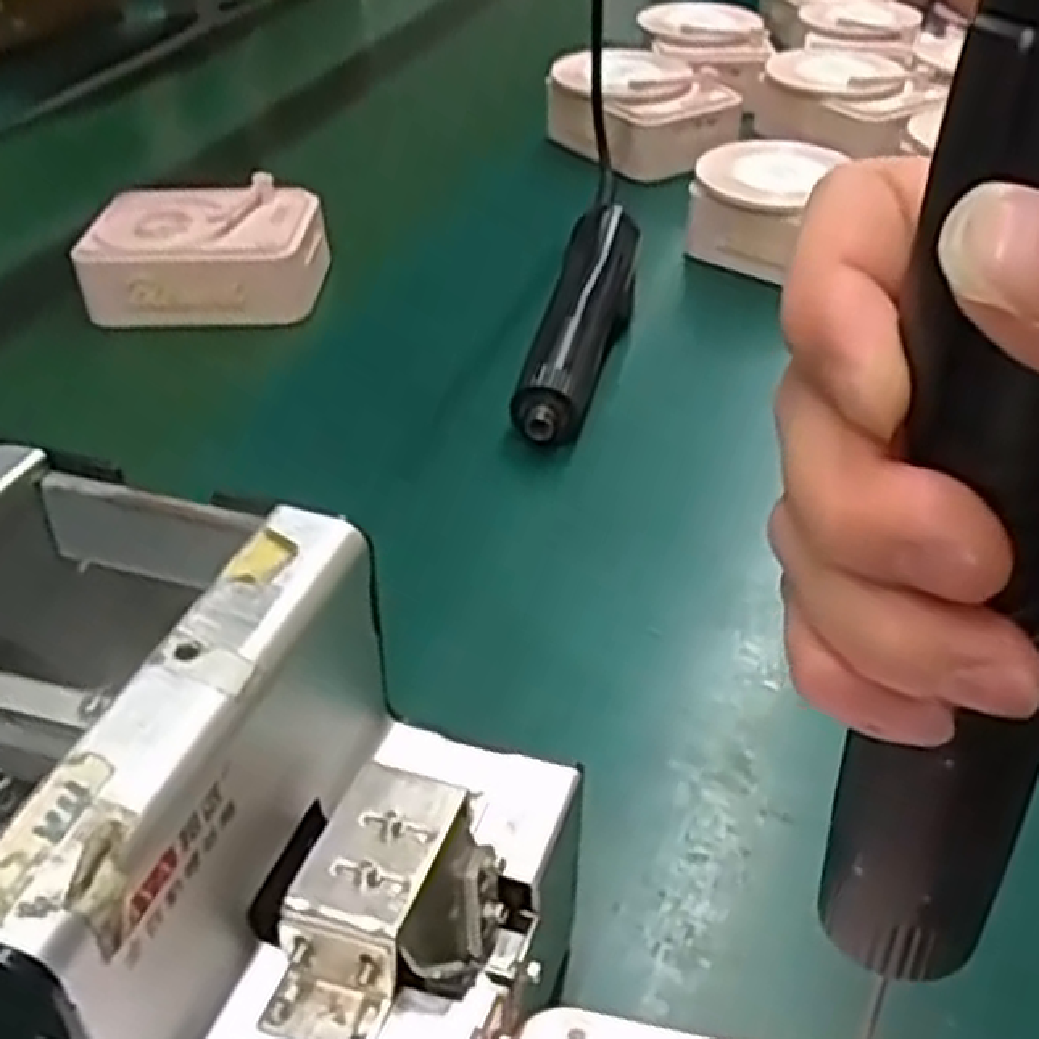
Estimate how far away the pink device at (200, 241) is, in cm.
70.2
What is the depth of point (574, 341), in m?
0.610
